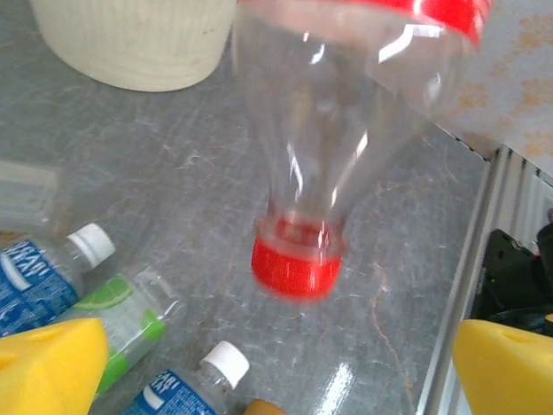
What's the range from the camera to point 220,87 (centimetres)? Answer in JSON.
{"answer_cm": 45.3}

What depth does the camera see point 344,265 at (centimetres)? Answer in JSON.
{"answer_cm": 37.9}

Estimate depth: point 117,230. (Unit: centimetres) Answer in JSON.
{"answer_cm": 31.6}

